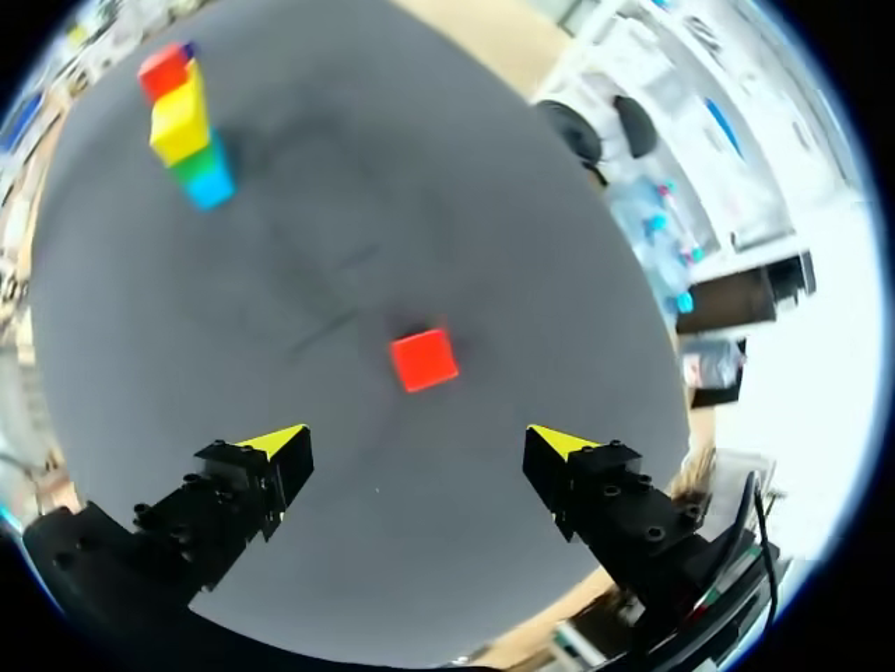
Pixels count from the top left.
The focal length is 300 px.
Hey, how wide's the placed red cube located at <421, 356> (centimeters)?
3.2 cm
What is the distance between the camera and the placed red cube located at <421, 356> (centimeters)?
16.3 cm
